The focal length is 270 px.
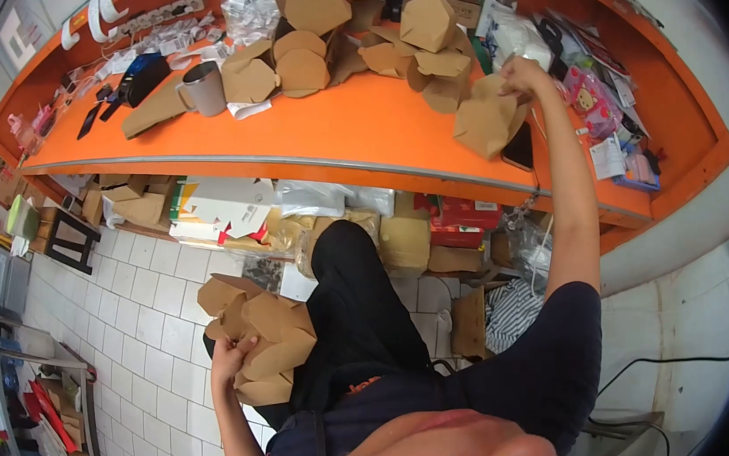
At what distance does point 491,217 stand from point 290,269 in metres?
0.893

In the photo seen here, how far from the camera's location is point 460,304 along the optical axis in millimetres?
1084

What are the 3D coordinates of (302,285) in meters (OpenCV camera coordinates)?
(-0.282, 0.263, 1.202)

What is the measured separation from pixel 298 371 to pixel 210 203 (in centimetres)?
79.0

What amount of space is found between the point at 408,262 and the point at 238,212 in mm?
673

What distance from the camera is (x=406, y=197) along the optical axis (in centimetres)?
102.5

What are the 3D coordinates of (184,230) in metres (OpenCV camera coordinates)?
(-0.785, 0.013, 1.009)

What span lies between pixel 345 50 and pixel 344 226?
0.464 metres

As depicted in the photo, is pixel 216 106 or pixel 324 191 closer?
pixel 216 106

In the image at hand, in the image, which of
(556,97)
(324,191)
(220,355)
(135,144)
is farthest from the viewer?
(324,191)

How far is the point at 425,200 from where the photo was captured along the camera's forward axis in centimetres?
89.6

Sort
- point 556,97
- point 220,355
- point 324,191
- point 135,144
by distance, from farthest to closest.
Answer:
point 324,191
point 135,144
point 220,355
point 556,97

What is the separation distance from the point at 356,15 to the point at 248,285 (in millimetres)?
812

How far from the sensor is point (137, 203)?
96.6 centimetres

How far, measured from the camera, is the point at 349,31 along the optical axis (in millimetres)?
644

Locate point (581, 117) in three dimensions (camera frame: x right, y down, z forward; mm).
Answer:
(645, -316, 559)

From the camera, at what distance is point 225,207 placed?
0.994 meters

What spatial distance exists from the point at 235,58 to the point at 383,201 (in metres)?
0.658

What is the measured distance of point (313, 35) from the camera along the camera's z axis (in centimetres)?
39.5

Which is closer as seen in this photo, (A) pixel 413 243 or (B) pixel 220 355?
(B) pixel 220 355

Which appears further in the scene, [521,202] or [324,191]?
[324,191]

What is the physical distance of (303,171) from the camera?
999 mm

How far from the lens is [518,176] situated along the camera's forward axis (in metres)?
0.457
